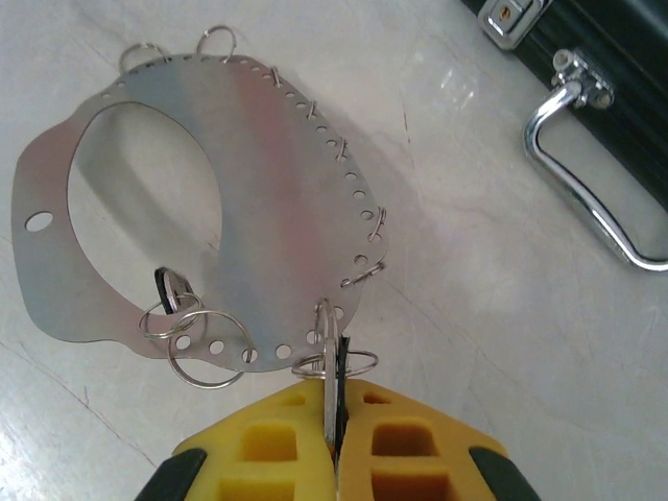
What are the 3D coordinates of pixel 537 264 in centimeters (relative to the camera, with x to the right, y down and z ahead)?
(10.2, 0.6, 20.0)

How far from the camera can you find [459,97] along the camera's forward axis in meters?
0.219

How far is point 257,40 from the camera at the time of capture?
213 millimetres

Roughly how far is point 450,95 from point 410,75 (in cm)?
2.4

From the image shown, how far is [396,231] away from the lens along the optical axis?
7.72 inches

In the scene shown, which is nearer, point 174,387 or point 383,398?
point 383,398

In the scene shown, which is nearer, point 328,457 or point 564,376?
point 328,457

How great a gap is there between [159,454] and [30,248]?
9.8cm

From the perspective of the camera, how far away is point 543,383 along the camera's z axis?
0.611 ft

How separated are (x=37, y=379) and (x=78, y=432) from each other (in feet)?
0.089

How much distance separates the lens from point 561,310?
0.196 meters

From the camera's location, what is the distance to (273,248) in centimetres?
17.2

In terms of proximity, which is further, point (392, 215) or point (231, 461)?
point (392, 215)

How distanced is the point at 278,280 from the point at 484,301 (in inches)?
3.86

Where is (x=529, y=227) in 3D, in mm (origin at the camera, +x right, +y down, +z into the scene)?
(101, -13, 205)

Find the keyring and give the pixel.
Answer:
(331,365)

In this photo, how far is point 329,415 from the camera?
7.3 cm

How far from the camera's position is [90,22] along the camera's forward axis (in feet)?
0.668
